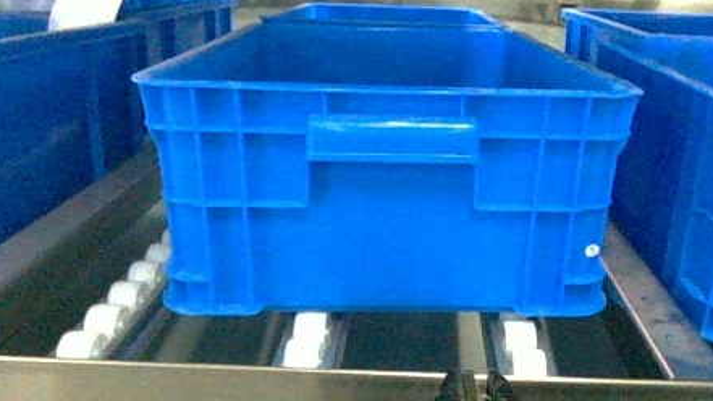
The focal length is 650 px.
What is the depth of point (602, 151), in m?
0.419
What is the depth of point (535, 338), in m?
0.465
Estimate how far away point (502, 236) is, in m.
0.439
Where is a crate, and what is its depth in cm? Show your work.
Pixel: (385, 165)
Endpoints: (159, 160), (616, 160)
Span in pixels = 616 - 159 = 457 px
Actual span ≈ 29.2 cm
Distance from the camera = focal length × actual span / span in pixels = 650 × 29.2 / 457 = 41.5 cm
